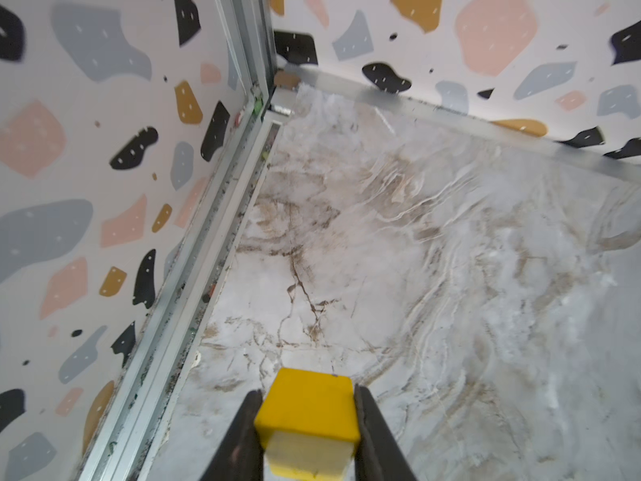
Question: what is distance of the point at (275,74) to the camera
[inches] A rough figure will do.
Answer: Close to 11 inches.

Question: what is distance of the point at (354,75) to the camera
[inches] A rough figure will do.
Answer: Close to 11 inches.

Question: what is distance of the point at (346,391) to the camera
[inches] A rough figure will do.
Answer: Close to 3 inches.

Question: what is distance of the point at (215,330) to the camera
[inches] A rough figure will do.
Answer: Close to 8 inches.

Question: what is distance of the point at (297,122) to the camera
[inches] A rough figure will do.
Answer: Close to 10 inches.

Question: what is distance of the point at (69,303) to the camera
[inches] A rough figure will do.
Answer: Close to 7 inches.

